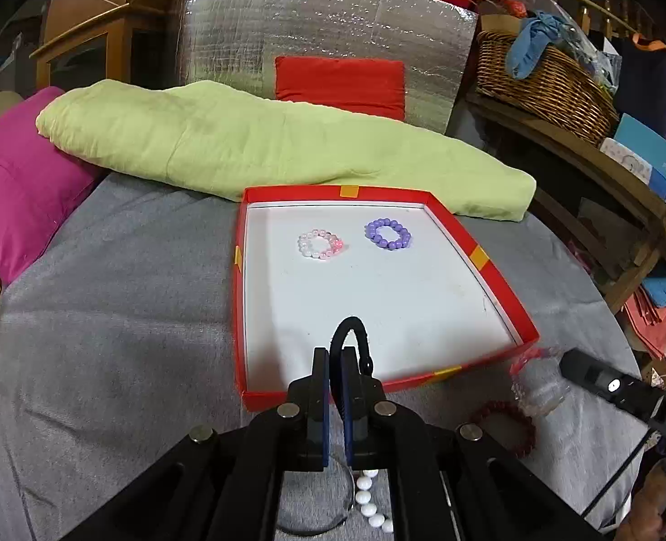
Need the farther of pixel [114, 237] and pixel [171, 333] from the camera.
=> Pixel [114, 237].
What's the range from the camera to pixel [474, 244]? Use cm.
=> Approximately 30.7 centimetres.
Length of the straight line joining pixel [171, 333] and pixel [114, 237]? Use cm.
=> Approximately 18.0 centimetres.
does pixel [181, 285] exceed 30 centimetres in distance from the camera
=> No.
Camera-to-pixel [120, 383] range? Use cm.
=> Approximately 15.1 centimetres.
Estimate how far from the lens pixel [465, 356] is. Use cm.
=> Approximately 21.8 centimetres.
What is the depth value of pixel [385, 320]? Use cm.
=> Approximately 23.5 centimetres.
